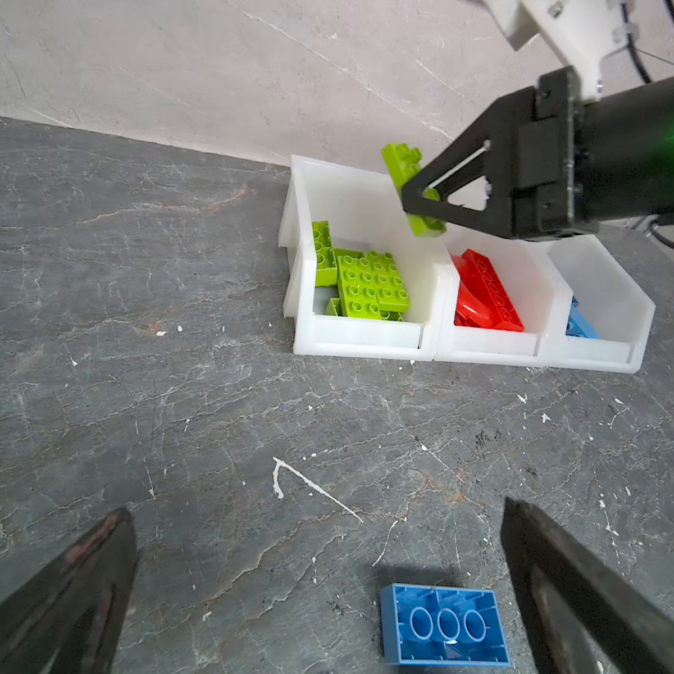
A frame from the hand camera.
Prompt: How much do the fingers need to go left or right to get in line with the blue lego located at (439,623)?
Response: 63 mm to the right

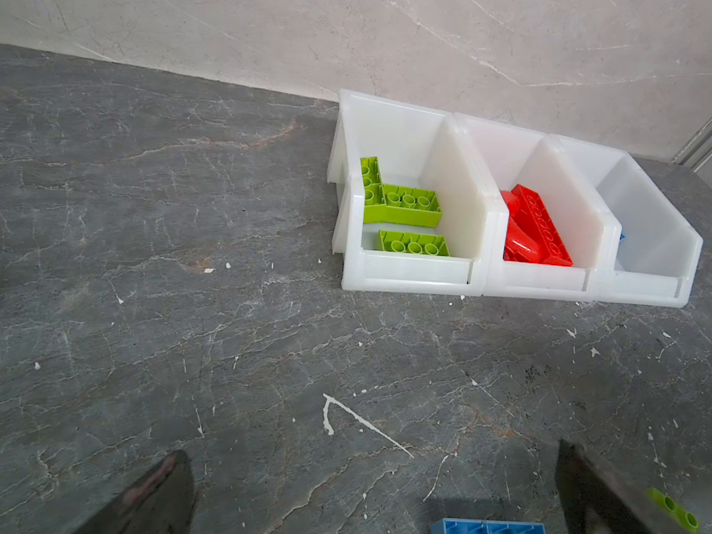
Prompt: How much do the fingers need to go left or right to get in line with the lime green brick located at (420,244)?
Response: 38 mm to the right

